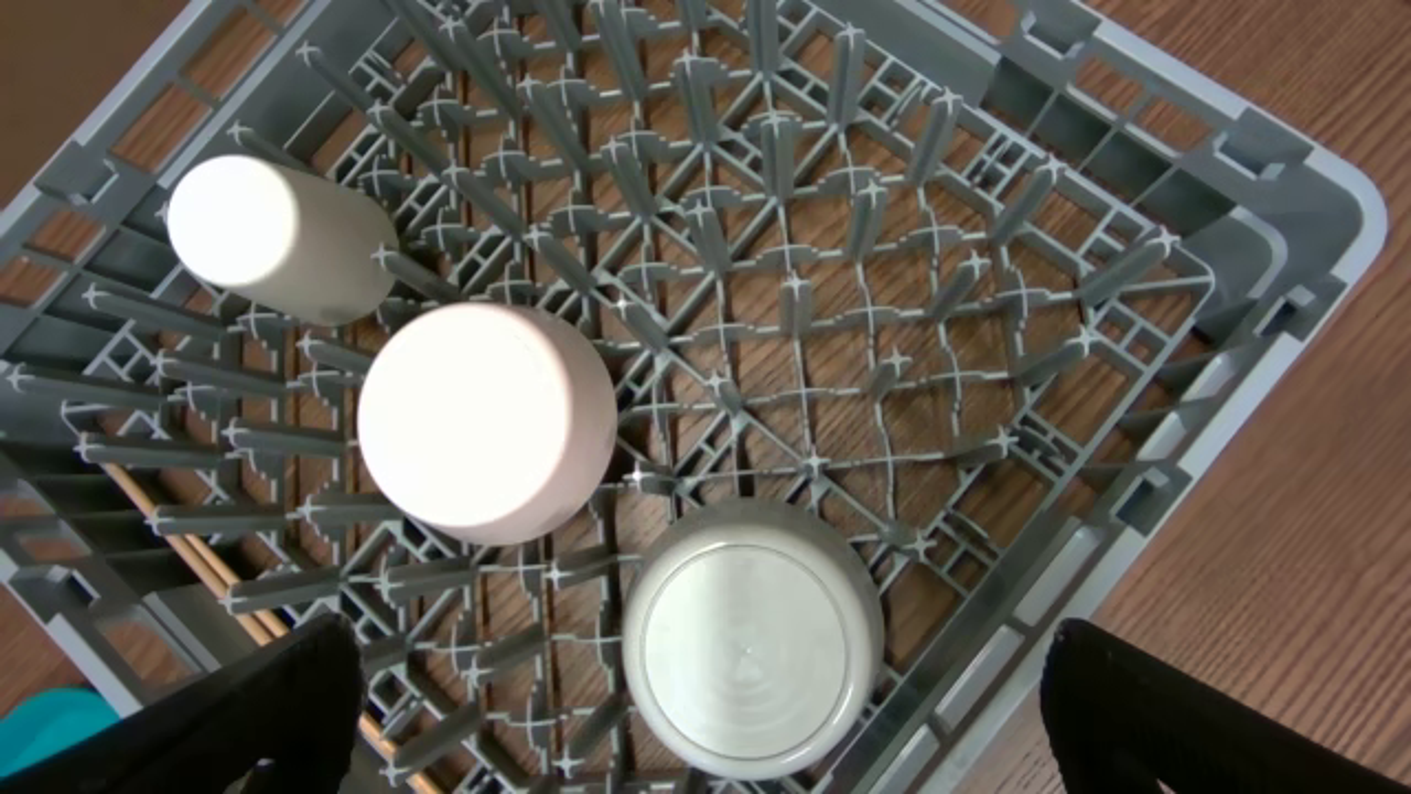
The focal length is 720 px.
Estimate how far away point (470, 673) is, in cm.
33.6
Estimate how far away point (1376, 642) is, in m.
0.333
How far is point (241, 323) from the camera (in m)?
0.414
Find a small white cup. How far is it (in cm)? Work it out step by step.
Position in the image: (276, 232)
Edges: (258, 300), (308, 175)
Apparent size = √((308 − 258)² + (300 − 175)²) = 135 px
Real size ≈ 6.0 cm
Distance = focal length × real size ÷ apparent size = 720 × 6.0 ÷ 135 = 32.0 cm
